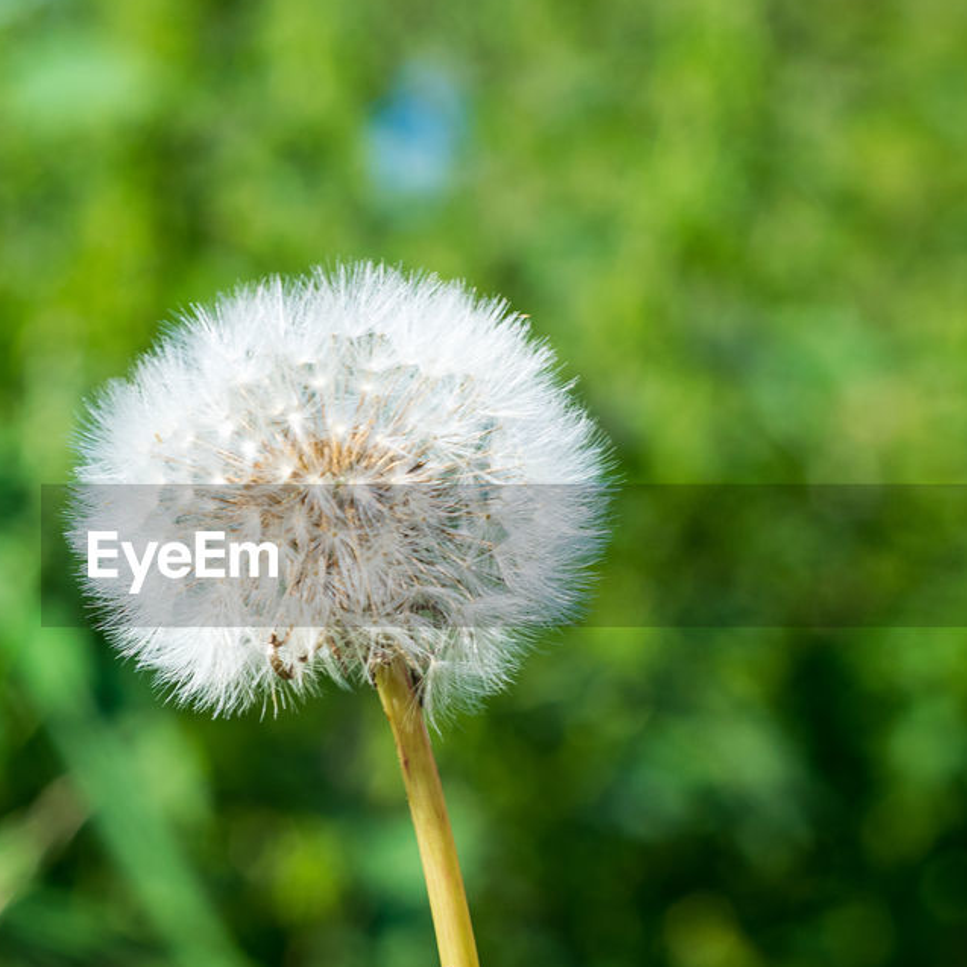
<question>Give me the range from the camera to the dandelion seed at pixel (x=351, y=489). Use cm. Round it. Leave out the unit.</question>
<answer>14</answer>
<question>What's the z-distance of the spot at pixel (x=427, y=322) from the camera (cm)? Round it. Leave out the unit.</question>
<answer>15</answer>
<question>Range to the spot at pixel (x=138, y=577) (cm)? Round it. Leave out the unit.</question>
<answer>14</answer>
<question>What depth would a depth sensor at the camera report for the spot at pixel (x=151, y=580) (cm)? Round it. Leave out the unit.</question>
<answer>14</answer>
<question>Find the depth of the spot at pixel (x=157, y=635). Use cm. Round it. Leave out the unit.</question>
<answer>14</answer>
